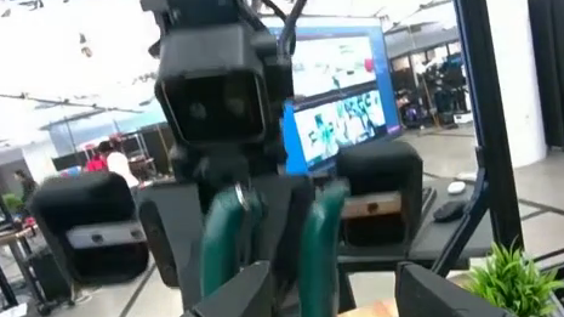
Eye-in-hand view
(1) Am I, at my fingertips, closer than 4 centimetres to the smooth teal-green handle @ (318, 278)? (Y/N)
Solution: Y
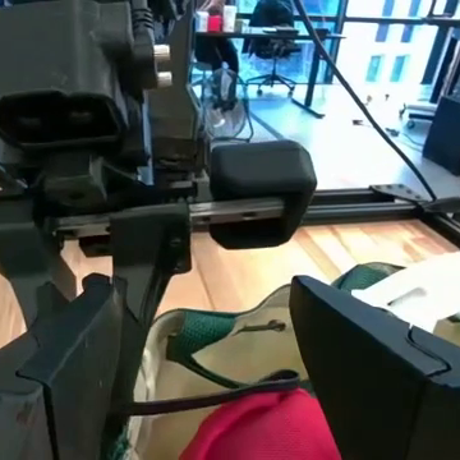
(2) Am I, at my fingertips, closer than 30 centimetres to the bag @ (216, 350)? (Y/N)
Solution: Y
